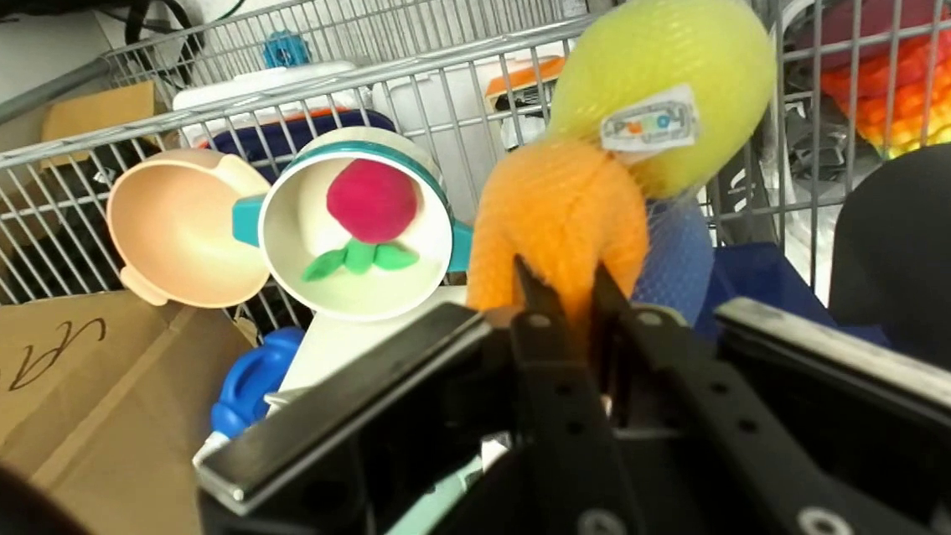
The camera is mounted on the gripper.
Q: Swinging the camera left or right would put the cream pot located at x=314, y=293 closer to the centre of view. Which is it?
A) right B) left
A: B)
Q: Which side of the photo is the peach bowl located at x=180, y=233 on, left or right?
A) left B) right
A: A)
